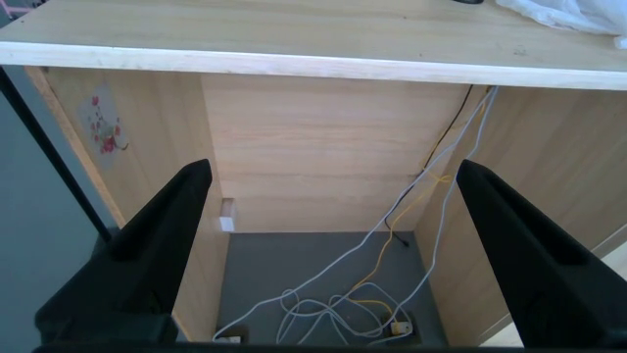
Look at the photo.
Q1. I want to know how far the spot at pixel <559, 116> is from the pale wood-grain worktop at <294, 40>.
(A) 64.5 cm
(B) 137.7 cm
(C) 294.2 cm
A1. A

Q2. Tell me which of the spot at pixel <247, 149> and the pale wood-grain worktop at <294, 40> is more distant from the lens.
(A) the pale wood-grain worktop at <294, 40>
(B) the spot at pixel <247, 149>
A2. B

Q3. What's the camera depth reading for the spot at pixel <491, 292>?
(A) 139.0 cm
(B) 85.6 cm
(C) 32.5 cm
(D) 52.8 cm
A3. B

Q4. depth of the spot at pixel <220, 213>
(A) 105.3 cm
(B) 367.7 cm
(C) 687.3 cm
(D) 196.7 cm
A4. A

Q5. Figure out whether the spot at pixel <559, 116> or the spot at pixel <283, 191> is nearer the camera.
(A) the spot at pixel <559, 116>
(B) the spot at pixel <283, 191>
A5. A

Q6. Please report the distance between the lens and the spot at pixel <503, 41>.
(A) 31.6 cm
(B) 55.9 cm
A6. A

